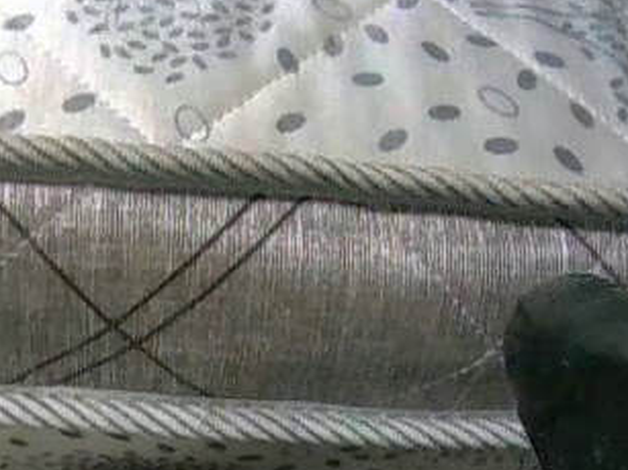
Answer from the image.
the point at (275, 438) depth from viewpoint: 228 mm
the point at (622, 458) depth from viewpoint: 79 mm
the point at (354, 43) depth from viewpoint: 235 mm
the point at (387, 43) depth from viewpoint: 238 mm
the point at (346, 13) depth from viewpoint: 241 mm
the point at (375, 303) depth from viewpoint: 212 mm
